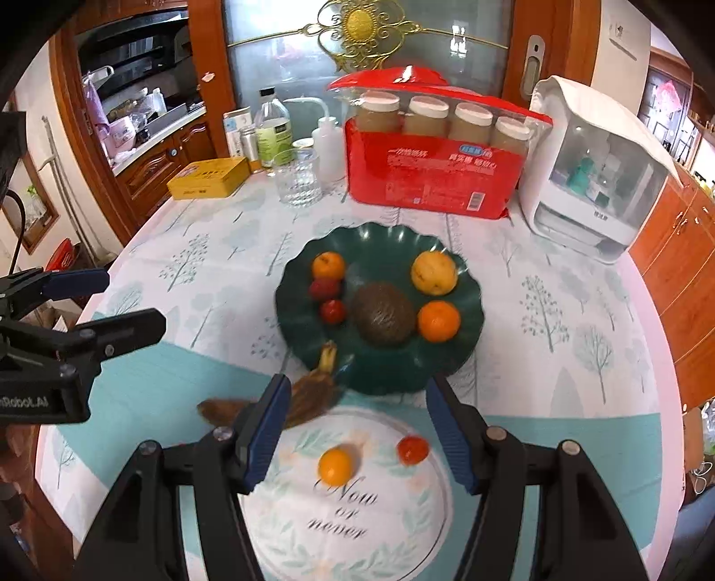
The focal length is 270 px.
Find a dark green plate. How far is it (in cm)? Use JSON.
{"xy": [380, 236], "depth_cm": 37.3}
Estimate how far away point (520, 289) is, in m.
0.344
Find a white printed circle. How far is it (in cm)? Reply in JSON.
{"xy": [349, 505], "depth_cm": 20.2}
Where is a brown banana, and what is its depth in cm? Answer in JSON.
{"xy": [309, 395], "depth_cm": 22.5}
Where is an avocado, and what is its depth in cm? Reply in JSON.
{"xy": [382, 313], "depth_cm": 25.3}
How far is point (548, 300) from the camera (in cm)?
33.3
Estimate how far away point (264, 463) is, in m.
0.071
